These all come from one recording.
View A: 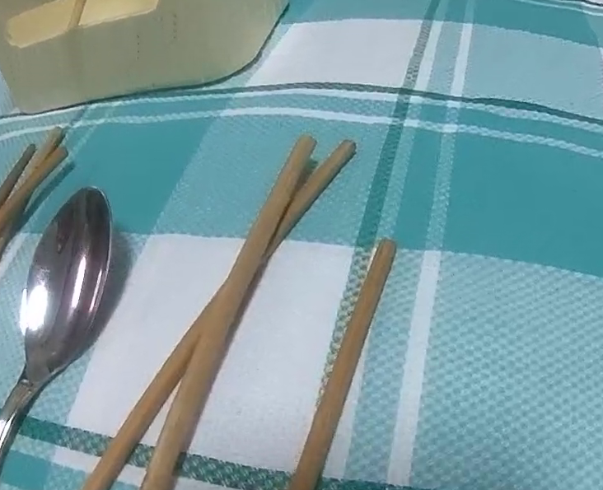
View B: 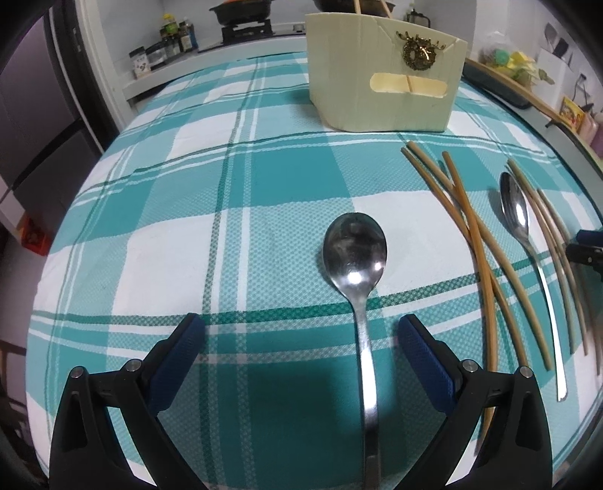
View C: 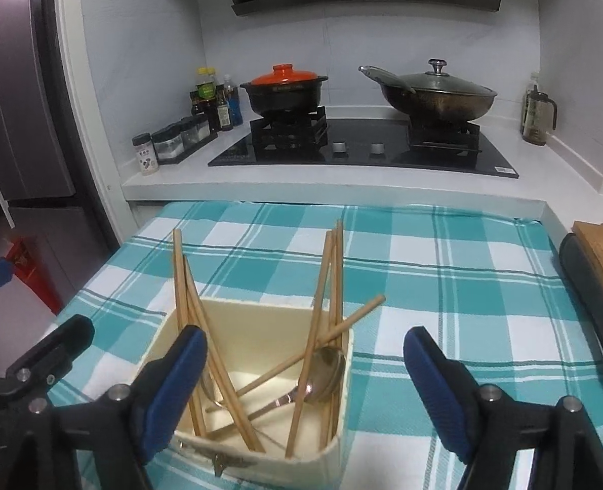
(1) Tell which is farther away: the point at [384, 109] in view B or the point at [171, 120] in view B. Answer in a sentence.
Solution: Between the point at [384, 109] in view B and the point at [171, 120] in view B, the one lying at greater depth is the point at [171, 120] in view B.
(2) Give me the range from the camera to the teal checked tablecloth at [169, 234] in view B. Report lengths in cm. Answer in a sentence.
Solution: Along the camera's viewing axis, the teal checked tablecloth at [169, 234] in view B is 15.2 cm out.
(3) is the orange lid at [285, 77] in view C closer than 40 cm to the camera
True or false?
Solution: false
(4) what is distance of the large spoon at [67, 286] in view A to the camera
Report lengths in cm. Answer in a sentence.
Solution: The large spoon at [67, 286] in view A sits 15.0 cm from the camera.
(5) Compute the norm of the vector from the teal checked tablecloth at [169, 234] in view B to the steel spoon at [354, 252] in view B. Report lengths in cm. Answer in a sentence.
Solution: The vector from the teal checked tablecloth at [169, 234] in view B to the steel spoon at [354, 252] in view B has a length of 12.9 cm.
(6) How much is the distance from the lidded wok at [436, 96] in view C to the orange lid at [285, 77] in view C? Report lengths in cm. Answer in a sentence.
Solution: Measured point to point, the lidded wok at [436, 96] in view C and the orange lid at [285, 77] in view C are 39.3 cm apart.
